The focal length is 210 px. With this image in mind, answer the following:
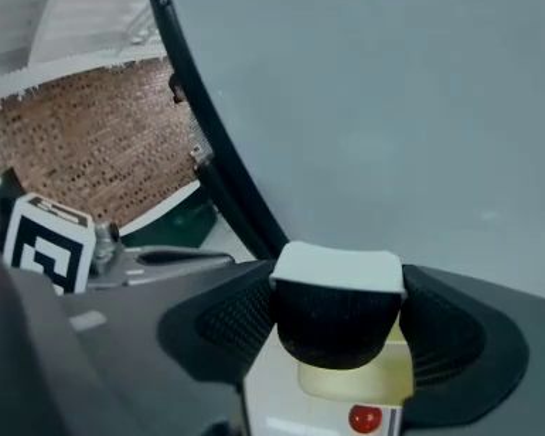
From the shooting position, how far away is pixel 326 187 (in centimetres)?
12.8

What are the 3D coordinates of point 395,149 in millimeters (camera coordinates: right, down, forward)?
(62, -34, 93)

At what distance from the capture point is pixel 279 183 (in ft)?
0.466

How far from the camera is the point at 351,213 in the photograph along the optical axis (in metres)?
0.134

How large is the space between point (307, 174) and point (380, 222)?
5.8 centimetres

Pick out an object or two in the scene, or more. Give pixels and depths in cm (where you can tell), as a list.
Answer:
- whiteboard [480,57]
- eraser [334,289]: 7.8 cm

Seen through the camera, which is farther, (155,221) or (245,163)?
(155,221)

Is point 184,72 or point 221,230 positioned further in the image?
point 221,230

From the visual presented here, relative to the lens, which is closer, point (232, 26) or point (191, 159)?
point (232, 26)

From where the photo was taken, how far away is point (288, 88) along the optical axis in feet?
0.317

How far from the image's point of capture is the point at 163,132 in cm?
302.0

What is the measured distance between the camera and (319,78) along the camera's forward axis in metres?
0.086

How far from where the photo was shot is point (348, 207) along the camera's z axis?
132mm

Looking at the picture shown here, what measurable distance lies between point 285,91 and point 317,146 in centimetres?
3.5

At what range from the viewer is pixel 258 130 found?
0.400ft

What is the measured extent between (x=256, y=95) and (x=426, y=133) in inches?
3.70

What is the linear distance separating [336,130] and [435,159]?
0.056 meters

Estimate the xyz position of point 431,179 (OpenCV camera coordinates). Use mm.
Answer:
(86, -18, 95)
